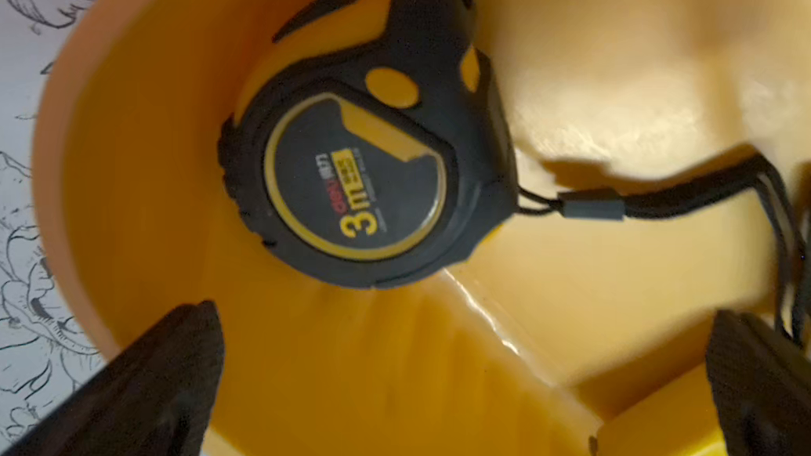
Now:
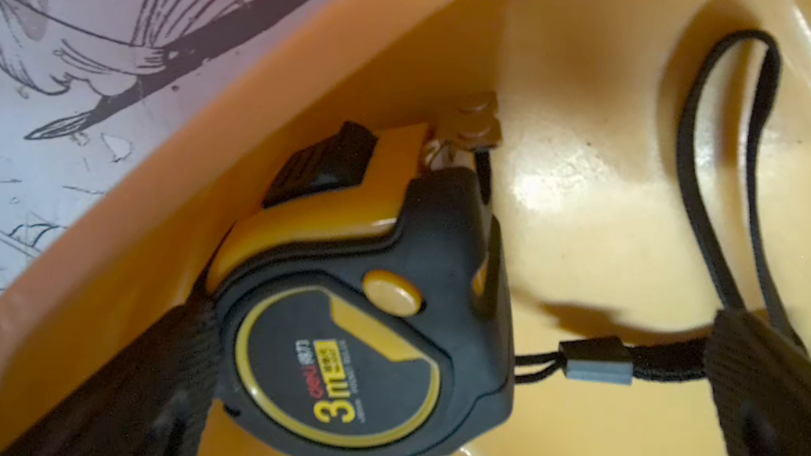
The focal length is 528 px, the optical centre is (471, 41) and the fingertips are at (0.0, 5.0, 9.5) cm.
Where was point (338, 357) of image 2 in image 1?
[355, 166]
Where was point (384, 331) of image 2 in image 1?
[390, 130]
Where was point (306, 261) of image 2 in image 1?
[315, 71]
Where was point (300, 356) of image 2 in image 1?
[321, 170]
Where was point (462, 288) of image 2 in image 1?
[452, 72]
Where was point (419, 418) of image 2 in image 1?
[433, 219]
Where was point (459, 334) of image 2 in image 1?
[456, 120]
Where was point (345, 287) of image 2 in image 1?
[351, 90]
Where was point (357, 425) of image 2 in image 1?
[380, 236]
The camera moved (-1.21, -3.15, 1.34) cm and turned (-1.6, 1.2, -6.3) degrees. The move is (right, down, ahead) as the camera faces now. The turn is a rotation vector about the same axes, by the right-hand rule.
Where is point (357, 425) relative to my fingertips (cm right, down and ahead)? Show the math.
Same point in image 1: (380, 236)
Lens distortion: small
With the camera's turn undone = (380, 236) rotated by (1.6, -1.2, 6.3) degrees = (350, 209)
Disparity in y = 209 - 425 = -216 px
Pixels from centre = 209 - 41 = 168 px
Depth = (focal length · move down - pixels from centre · move ahead) / disparity = (528 · (-3.15) - 168 · 1.34) / (-216) = (-1663.2 - 225.12) / (-216) = -1888.32 / (-216) = 8.7 cm
Right of the camera ≈ -1.9 cm
Down from the camera ≈ 5.9 cm
From the fingertips = (right, down, depth) - fingertips = (-1.9, 5.9, 8.7) - (0.0, 5.0, 9.5) = (-1.9, 0.9, -0.8) cm
Is that point where the fingertips would close? yes
